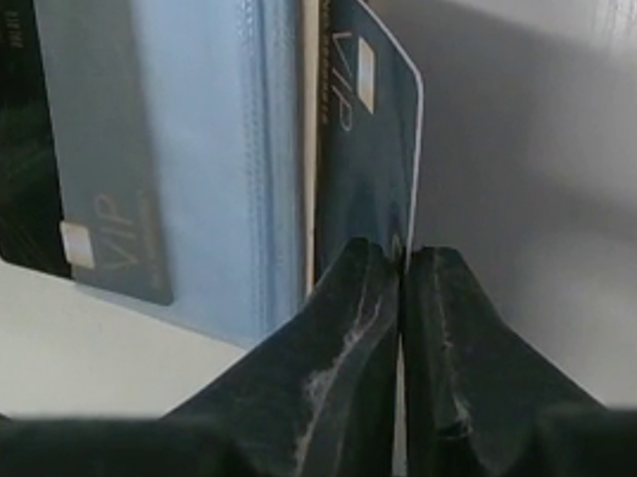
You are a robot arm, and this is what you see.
Query: Which is closest to the camera between the spot at pixel (440, 233) and the spot at pixel (105, 288)? Reply in plain English.
Result: The spot at pixel (440, 233), by the look of it.
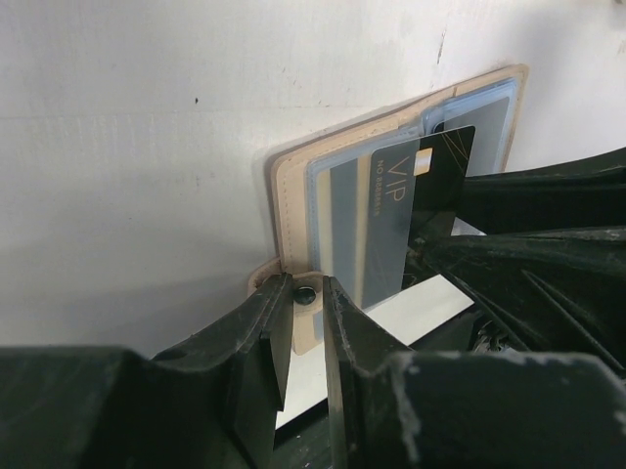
Query: Which is closest to the camera between the spot at pixel (224, 41) and the spot at pixel (412, 211)? Reply in plain English.
Result: The spot at pixel (224, 41), by the look of it.
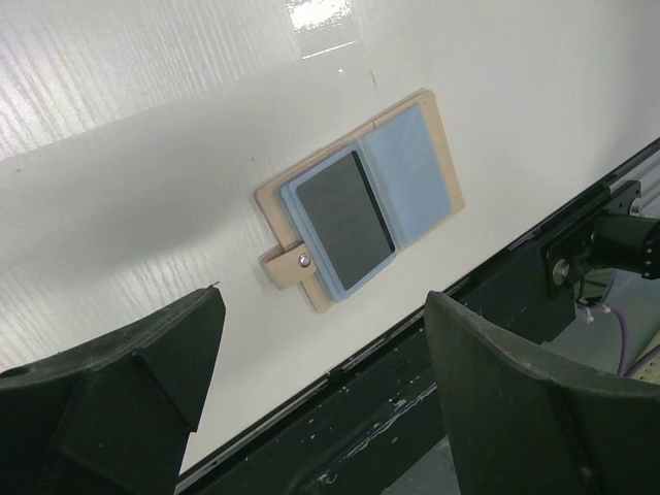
Query: Which is closest to the camera between the spot at pixel (500, 80) and the spot at pixel (154, 227)? Reply in plain English.
Result: The spot at pixel (154, 227), by the look of it.
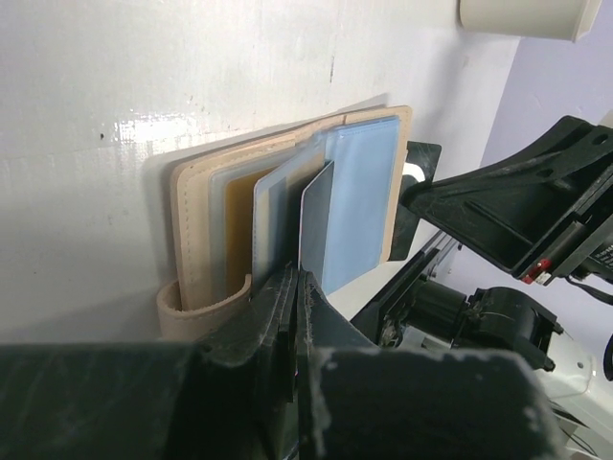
Query: Which is closest to the camera between the spot at pixel (22, 312) and the spot at pixel (212, 279)? Reply in plain English.
Result: The spot at pixel (22, 312), by the look of it.
